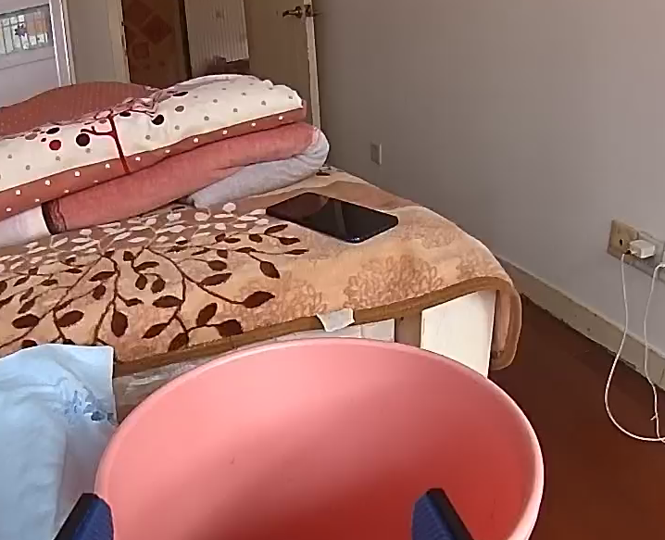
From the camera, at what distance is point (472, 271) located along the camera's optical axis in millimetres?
561

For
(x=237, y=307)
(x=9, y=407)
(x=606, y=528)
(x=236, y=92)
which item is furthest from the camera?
(x=606, y=528)

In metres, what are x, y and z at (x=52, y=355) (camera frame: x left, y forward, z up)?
(0.214, 0.396, -0.061)

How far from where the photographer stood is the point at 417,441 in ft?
1.156

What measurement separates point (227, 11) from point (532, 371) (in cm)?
306.5

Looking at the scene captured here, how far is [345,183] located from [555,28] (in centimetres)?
94.0

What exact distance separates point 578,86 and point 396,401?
49.01 inches

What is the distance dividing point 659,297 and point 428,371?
42.45 inches

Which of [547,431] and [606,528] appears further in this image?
[547,431]

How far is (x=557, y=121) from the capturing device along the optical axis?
1403 mm

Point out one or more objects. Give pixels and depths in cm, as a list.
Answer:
- pink bin (318,470): 38.3 cm

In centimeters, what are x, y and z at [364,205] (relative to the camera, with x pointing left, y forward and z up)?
(-3.9, 69.2, 7.9)

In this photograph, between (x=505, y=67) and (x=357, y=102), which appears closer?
(x=505, y=67)

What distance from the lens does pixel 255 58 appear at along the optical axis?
331.9 cm

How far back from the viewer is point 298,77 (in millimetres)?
2763

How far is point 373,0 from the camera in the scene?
2.091m

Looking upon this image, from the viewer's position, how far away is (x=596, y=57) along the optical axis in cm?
122.2

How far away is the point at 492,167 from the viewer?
170.2cm
